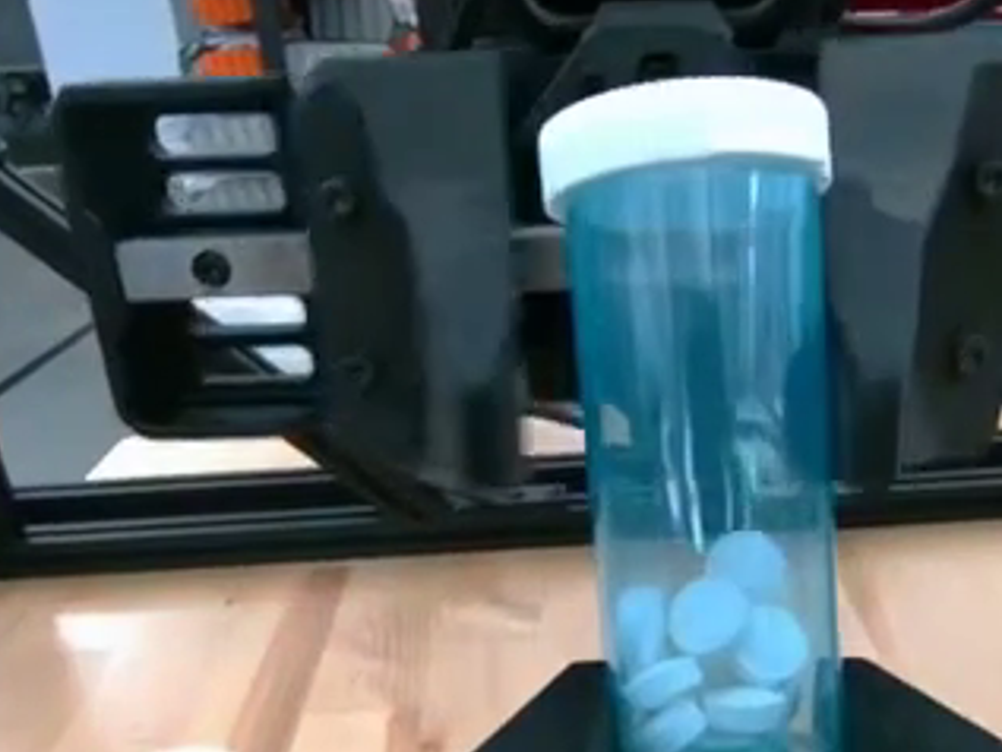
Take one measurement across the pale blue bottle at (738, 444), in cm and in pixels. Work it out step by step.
Actual span: about 2.2 cm
Edges: (586, 448), (830, 443)
Apparent span = sqrt((830 - 586)^2 + (448 - 443)^2) = 244 px
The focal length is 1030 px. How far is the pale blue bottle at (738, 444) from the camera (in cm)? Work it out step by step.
Depth = focal length * actual span / apparent span = 1030 * 2.2 / 244 = 9.3 cm
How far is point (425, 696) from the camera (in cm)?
40.9
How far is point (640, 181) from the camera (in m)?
0.087
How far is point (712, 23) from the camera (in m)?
0.153
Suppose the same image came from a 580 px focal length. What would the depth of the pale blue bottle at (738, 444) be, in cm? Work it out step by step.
Depth = focal length * actual span / apparent span = 580 * 2.2 / 244 = 5.2 cm
